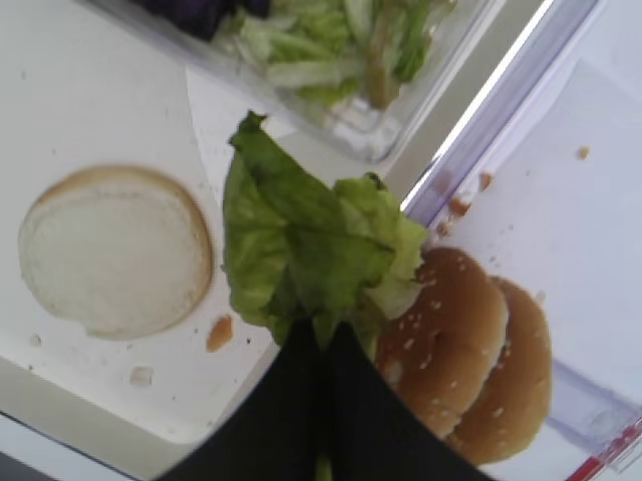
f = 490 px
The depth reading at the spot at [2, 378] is 266 millimeters.
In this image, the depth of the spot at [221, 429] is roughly 74 millimeters.
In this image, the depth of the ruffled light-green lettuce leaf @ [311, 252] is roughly 110 millimeters.
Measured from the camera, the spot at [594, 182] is 230 millimeters away.
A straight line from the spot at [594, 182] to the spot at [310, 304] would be 180 millimeters long.
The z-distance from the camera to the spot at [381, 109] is 221 millimeters.
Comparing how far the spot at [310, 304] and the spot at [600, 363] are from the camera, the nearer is the spot at [310, 304].
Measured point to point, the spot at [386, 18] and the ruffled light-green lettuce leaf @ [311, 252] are 124 millimeters apart.
